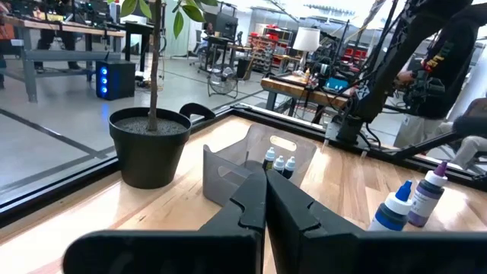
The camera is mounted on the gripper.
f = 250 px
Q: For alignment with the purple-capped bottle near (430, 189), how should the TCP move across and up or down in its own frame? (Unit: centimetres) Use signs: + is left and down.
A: -29.6, 16.1
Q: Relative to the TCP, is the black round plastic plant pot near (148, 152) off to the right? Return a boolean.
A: false
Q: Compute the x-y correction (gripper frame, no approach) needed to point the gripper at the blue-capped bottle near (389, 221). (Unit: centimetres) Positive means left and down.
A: -17.0, 14.4
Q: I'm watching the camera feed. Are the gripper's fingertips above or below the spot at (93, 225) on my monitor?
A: above
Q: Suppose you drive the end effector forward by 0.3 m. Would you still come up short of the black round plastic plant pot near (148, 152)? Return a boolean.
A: false
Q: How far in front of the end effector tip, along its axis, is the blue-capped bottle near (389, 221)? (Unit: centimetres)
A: 15.7
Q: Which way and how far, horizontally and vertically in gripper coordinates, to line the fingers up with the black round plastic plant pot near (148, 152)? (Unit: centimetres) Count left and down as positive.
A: 14.7, 7.8
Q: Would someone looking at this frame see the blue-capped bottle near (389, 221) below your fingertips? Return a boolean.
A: true
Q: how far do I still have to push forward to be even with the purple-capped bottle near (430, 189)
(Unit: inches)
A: 10.1
